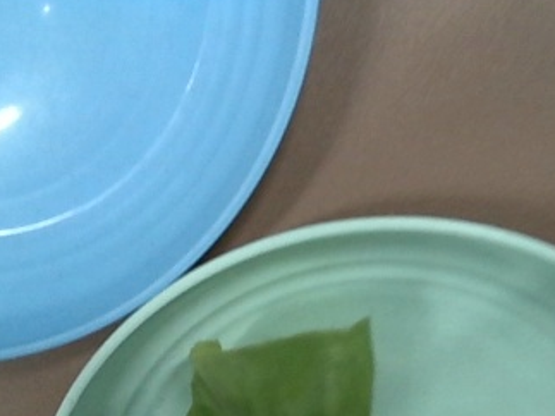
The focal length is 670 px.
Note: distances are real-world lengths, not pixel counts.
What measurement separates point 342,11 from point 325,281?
7.1cm

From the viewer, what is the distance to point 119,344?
0.537 ft

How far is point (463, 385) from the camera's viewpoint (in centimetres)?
17.9

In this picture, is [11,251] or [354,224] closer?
[354,224]

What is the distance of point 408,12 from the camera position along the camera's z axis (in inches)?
7.03

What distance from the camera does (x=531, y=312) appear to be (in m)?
0.169

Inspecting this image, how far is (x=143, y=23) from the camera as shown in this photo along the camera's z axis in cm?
17.6

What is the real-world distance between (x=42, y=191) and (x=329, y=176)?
7.8 cm

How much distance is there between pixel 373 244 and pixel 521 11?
0.073m

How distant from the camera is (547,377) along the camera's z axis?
175 millimetres

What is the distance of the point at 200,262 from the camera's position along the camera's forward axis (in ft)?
0.597

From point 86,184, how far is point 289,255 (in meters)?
0.059

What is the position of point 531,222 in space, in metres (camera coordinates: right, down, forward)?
(0.070, 0.004, 0.181)

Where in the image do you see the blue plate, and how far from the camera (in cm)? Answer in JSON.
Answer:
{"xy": [7, 71], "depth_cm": 18.3}

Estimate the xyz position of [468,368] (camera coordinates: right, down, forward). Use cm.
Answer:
(5.3, 4.4, 17.8)

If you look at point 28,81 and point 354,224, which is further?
point 28,81

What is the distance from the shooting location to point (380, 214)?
0.184 metres
